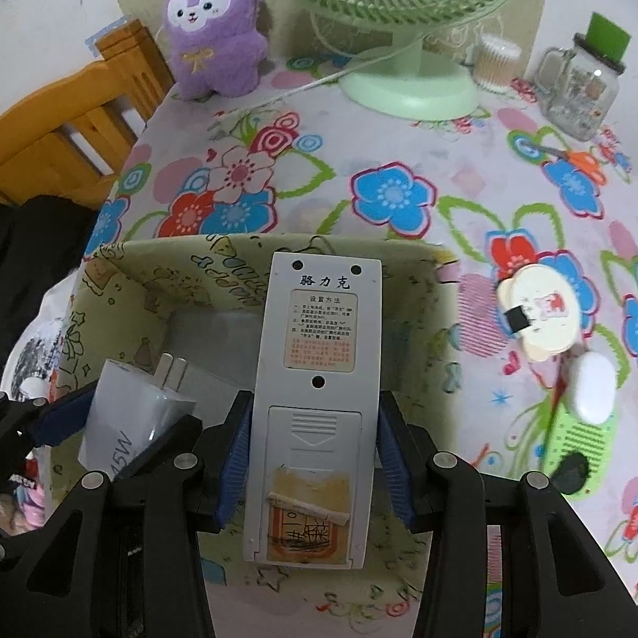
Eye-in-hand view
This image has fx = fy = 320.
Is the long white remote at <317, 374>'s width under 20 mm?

no

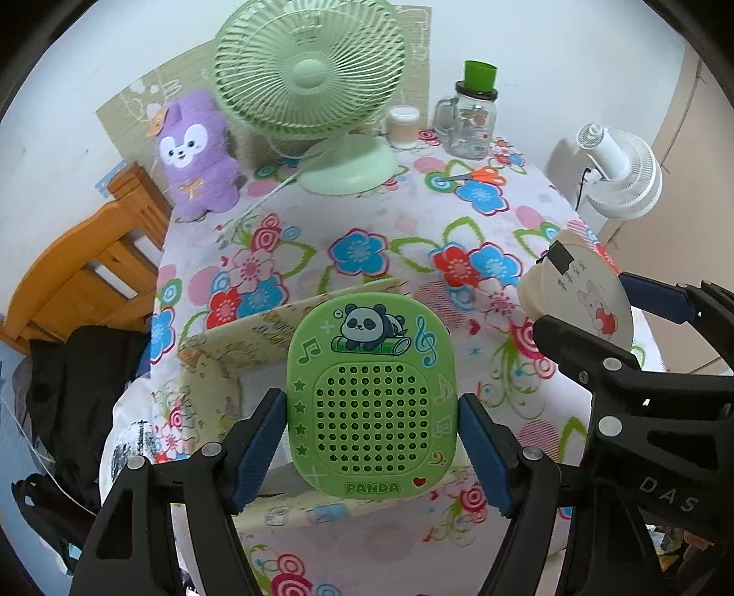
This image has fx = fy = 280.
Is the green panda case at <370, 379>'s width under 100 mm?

yes

